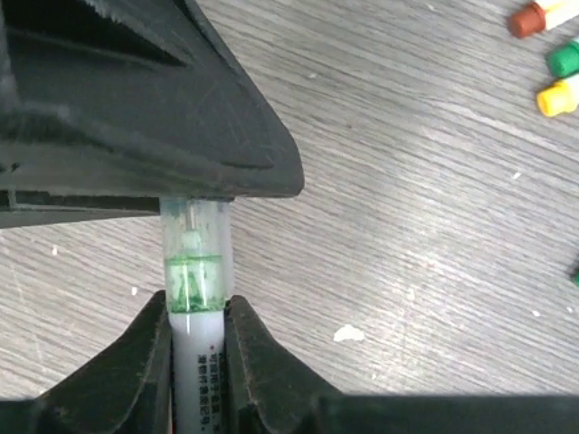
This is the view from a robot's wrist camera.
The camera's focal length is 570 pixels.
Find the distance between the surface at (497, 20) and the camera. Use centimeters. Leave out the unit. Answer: 20.7
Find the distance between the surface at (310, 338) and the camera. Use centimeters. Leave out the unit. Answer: 21.9
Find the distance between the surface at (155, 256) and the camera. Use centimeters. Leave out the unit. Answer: 21.3
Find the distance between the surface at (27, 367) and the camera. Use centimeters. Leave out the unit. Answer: 21.7
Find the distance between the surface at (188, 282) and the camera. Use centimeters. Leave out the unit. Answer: 11.2
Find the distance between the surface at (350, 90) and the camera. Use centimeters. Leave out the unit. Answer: 20.8
